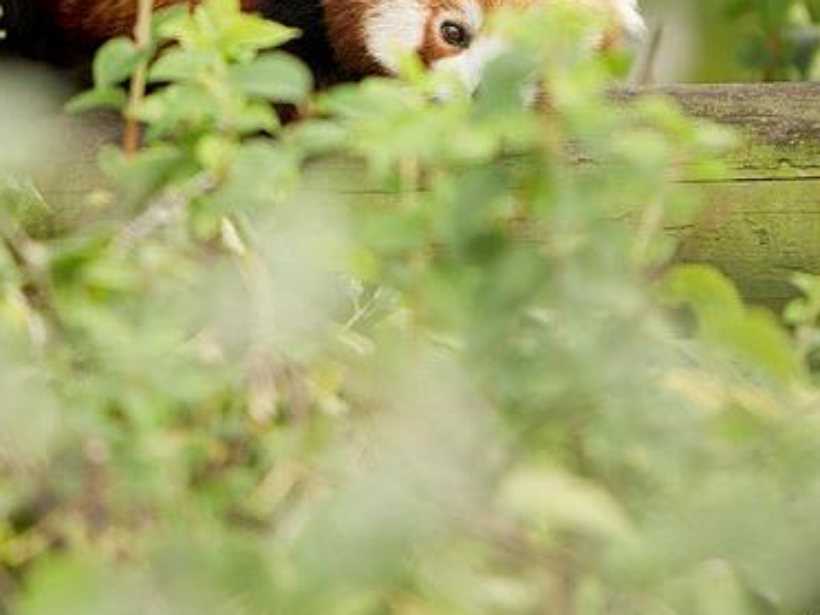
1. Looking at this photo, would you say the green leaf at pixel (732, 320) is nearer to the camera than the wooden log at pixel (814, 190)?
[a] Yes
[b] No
a
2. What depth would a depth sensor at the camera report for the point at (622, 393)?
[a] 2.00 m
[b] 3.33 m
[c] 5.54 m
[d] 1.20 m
d
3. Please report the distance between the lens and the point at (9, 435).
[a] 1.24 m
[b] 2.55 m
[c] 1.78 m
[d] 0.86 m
a
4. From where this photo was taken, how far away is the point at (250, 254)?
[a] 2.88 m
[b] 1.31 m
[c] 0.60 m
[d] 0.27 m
b
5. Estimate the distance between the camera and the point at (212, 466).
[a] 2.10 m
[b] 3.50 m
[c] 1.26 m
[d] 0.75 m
c
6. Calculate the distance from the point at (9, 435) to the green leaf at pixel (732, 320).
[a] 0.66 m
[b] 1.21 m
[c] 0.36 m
c
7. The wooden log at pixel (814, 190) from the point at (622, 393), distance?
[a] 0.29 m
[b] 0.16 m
a
